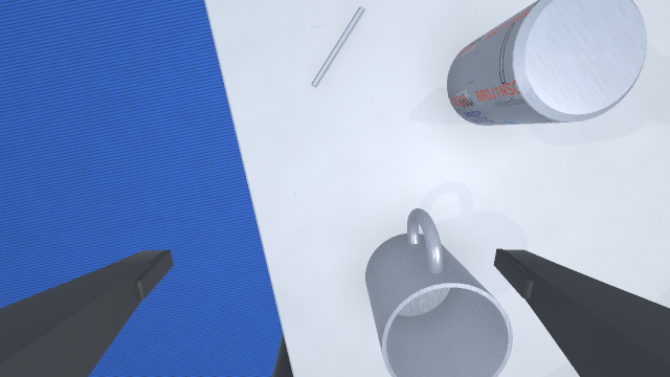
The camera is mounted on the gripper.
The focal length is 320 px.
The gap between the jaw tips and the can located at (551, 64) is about 6.5 in.
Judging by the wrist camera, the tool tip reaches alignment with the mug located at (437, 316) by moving down.
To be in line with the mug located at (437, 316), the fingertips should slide 3.9 in right.
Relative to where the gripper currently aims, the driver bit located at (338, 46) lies 0.2 in right and 3.2 in up.
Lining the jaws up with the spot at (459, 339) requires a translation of 4.1 in right and 5.9 in down.
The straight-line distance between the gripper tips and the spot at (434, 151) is 8.7 in.
